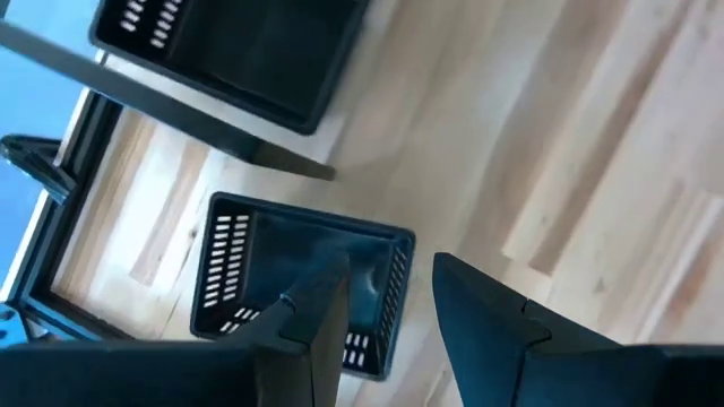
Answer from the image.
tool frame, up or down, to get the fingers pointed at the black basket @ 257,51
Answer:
up
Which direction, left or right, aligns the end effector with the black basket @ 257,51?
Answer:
left
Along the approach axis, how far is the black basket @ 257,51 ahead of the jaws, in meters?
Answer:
0.21 m
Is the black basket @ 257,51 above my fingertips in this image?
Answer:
yes
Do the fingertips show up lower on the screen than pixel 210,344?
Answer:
no
